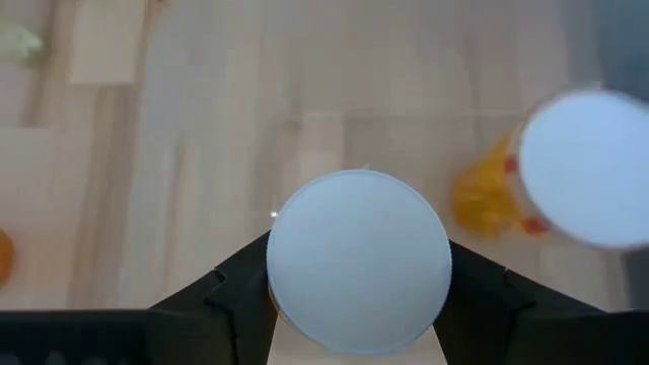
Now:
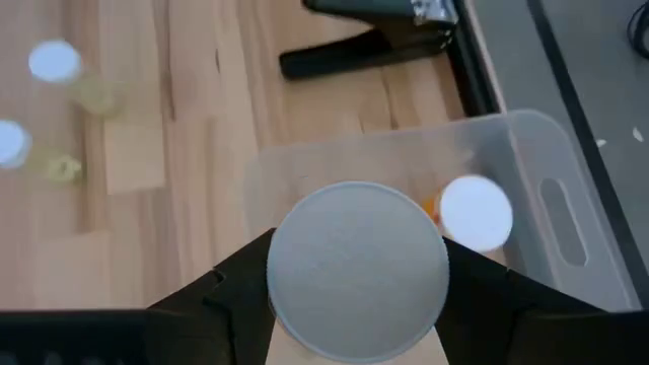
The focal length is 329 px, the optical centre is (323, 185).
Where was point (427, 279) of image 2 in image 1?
moved
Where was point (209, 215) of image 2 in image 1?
[177, 129]
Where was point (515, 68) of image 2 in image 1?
out of view
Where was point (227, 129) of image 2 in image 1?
[224, 20]
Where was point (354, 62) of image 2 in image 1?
out of view
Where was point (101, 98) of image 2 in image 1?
out of view
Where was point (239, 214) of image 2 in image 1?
[216, 134]
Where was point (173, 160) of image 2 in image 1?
[150, 53]
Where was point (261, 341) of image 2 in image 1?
on the gripper
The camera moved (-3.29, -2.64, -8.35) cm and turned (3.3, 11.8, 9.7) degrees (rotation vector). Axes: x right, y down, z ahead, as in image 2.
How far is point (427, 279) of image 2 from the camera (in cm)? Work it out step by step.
Same point in image 1: it moved, so can't triangulate
Depth by eye ~ 8.3 cm
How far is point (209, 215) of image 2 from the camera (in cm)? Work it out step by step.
Same point in image 1: (177, 129)
Lens distortion: small
With the camera's turn undone = (177, 129) rotated by (-3.3, -11.8, -9.7) degrees = (81, 177)
Shift in x = 81 - 209 = -128 px
Pixels from centre = 81 - 323 = -242 px
Depth = (focal length * move right - pixels from centre * move ahead) / shift = (329 * (-3.29) - (-242) * (-8.35)) / (-128) = (-1082.41 - 2020.7) / (-128) = -3103.11 / (-128) = 24.2 cm
